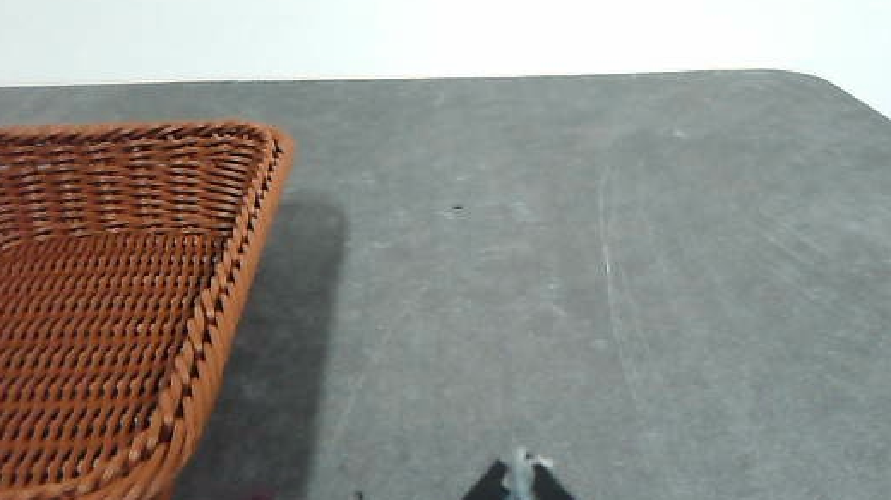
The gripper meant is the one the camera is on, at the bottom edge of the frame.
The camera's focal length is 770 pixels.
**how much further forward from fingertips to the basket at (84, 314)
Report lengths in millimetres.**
220 millimetres

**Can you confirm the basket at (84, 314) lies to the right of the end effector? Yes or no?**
No

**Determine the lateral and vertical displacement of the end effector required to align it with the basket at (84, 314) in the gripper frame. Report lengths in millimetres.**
Left 202 millimetres and down 51 millimetres

